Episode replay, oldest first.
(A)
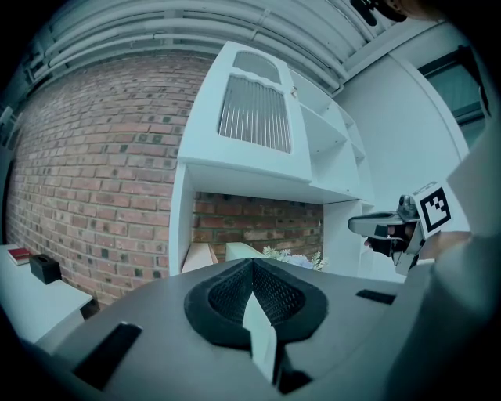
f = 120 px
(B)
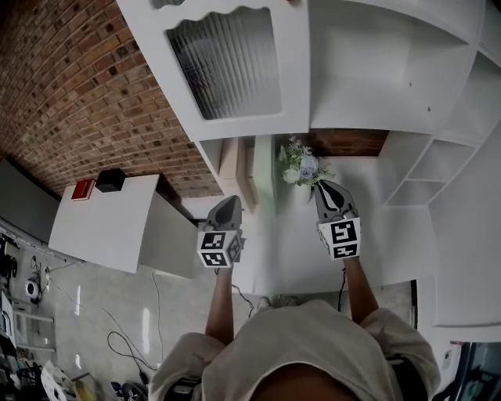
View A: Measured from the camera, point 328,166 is 23.9 inches away.
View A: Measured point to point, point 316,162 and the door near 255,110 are 23.3 inches apart.
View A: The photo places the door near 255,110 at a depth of 10.0 inches.
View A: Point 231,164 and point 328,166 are 25.2 inches apart.
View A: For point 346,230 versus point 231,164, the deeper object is point 346,230.
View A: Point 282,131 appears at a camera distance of 10.8 inches.
